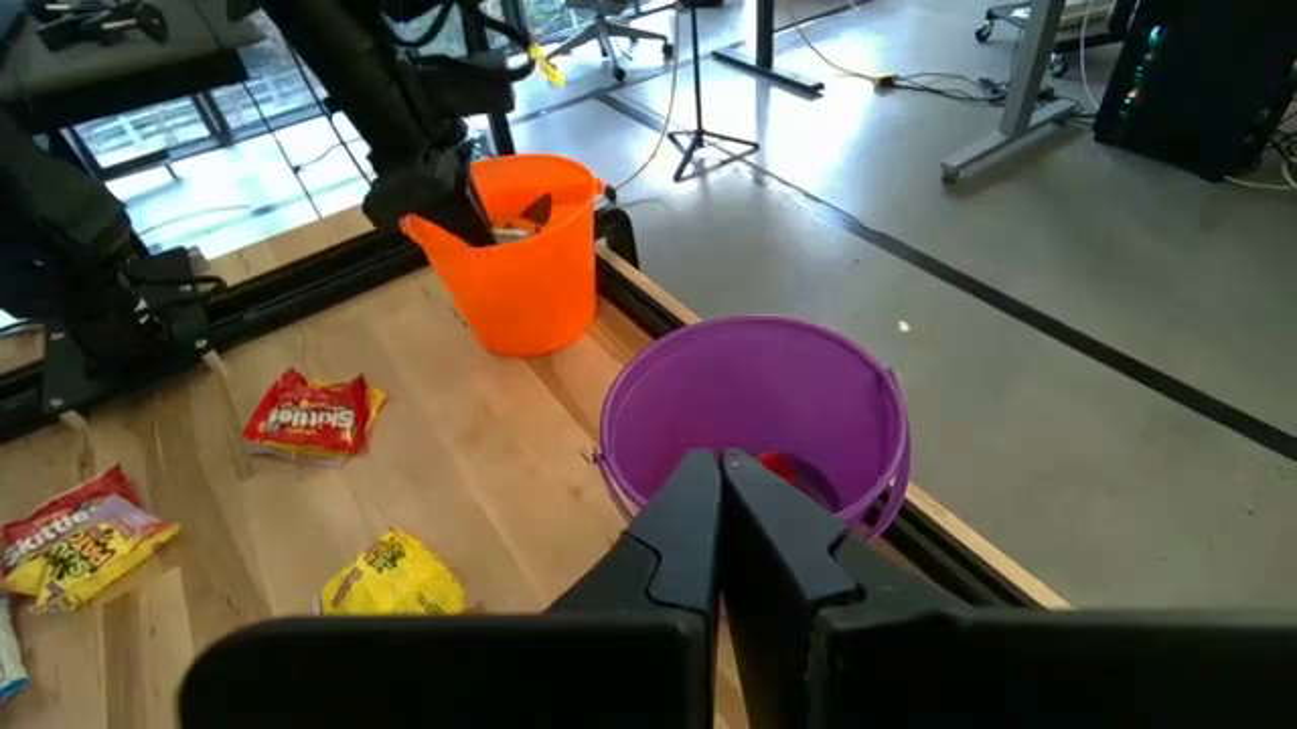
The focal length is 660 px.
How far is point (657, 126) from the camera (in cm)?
291.9
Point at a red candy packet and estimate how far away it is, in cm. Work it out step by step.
Pixel: (313, 418)
Edges: (309, 459), (317, 384)
Size in the image = √((317 − 309)² + (459 − 384)²) = 75 px
Actual size ≈ 5.8 cm
Depth = focal length × actual size ÷ size in the image = 660 × 5.8 ÷ 75 = 51.0 cm
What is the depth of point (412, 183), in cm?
43.1
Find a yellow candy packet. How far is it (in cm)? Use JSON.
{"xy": [398, 584], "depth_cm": 37.5}
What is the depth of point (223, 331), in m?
0.581
